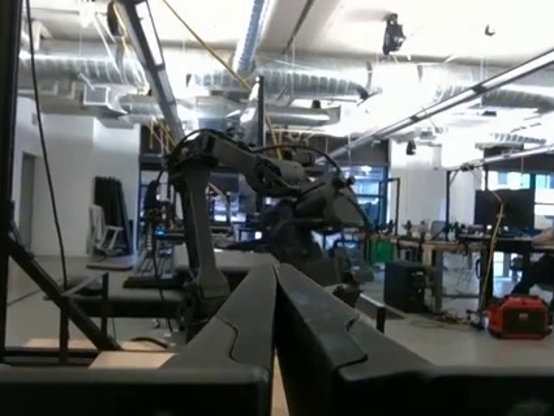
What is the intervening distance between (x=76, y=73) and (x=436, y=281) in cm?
489.3

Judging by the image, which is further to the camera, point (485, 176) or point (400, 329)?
point (485, 176)

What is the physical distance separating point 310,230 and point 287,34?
14.912ft

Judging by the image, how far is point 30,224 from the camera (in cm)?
503.2

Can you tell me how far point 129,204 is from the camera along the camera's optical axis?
5434mm

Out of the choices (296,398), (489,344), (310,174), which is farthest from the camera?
(489,344)

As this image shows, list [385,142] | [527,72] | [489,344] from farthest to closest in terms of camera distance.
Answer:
1. [385,142]
2. [527,72]
3. [489,344]

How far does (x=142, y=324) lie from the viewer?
1.055m

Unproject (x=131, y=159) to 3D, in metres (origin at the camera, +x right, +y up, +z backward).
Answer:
(-1.962, 0.646, -5.509)

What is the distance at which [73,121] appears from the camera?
548.4 centimetres

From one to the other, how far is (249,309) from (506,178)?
6.598 m

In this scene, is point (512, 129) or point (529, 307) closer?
point (529, 307)

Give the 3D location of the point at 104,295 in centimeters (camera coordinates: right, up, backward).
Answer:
(-43.1, -21.8, -102.1)

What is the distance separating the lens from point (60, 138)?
215.45 inches

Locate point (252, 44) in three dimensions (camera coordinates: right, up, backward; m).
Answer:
(-0.261, 1.653, -4.281)

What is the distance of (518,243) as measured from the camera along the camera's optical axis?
4.625 m

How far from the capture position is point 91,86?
17.465 ft

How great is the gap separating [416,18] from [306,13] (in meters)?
1.077

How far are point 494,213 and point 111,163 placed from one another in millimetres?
4632

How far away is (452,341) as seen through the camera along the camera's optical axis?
158.05 inches

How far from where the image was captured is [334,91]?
5.406m

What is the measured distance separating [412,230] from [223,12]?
3714mm
